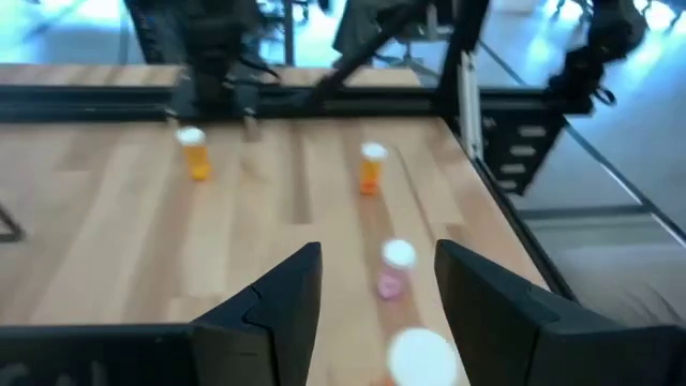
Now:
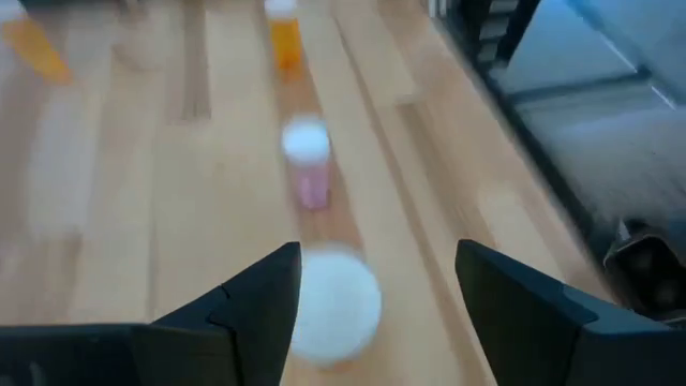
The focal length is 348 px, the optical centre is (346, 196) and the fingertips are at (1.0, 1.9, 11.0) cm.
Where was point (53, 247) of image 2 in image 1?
[201, 302]
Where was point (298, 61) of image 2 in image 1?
[375, 188]
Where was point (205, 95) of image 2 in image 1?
[307, 204]
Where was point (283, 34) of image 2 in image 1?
[369, 169]
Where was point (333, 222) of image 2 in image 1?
[402, 310]
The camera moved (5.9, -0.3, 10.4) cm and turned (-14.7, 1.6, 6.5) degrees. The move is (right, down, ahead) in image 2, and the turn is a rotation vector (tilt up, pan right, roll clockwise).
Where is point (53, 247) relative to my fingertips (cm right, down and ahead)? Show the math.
Match in image 1: (201, 302)
Lens distortion: small
Corrected for the turn = (201, 302) rotated by (14.7, -1.6, -6.5) degrees = (204, 226)
Shift in x = 204 - 53 = 151 px
Pixels from centre = 204 - 346 = -142 px
Depth = (focal length × move right - pixels from centre × move ahead) / shift = (348 × 5.9 - (-142) × 10.4) / 151 = (2053.2 - (-1476.8)) / 151 = 3530 / 151 = 23.4 cm
Right of the camera ≈ -20.0 cm
Down from the camera ≈ 3.5 cm
Offset = (right, down, depth) - fingertips = (-20.0, 3.5, 23.4) - (1.0, 1.9, 11.0) = (-21.0, 1.6, 12.4) cm
If I closed now, would that point be between the fingertips? no
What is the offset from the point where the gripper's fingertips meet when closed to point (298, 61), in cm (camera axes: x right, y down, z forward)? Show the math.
Match in image 1: (375, 188)
Lens distortion: small
Corrected for the turn = (375, 188) rotated by (14.7, -1.6, -6.5) degrees = (360, 94)
Shift in x = 360 - 298 = 62 px
Pixels from centre = 360 - 346 = 14 px
Depth = (focal length × move right - pixels from centre × move ahead) / shift = (348 × 5.9 - 14 × 10.4) / 62 = (2053.2 - 145.6) / 62 = 1907.6 / 62 = 30.8 cm
Right of the camera = (x - centre x) × depth / focal length = (298 - 346) × 30.8 / 348 = -4.2 cm
Down from the camera = (y - centre y) × depth / focal length = (61 - 196) × 30.8 / 348 = -11.9 cm
Offset = (right, down, depth) - fingertips = (-4.2, -11.9, 30.8) - (1.0, 1.9, 11.0) = (-5.2, -13.8, 19.8) cm
If I closed now, would that point be between the fingertips? no
